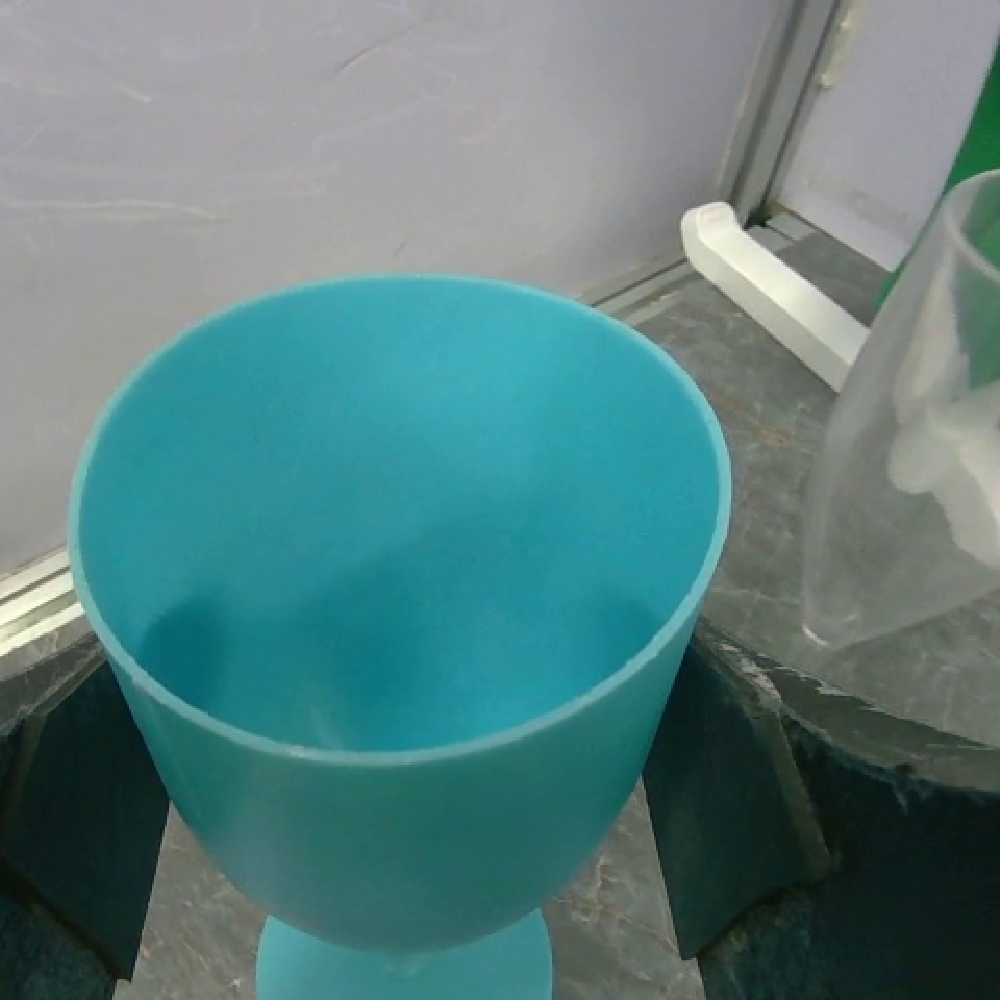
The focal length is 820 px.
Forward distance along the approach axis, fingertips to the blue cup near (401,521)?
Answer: 1.2 cm
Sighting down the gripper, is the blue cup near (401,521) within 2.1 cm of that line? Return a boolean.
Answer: true
